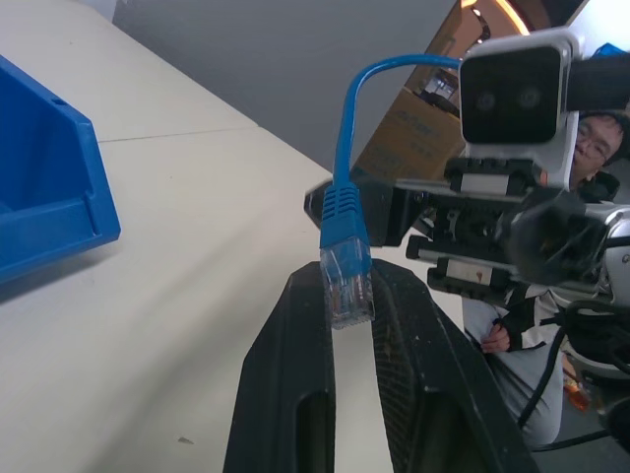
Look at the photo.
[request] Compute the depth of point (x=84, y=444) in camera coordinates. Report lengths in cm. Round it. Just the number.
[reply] 15
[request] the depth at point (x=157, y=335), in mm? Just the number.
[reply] 212
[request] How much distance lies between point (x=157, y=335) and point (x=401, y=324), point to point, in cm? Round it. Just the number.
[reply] 18
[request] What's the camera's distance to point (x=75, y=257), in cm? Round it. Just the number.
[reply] 22
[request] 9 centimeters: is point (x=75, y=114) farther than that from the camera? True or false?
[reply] true
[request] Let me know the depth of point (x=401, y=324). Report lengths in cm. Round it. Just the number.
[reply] 7
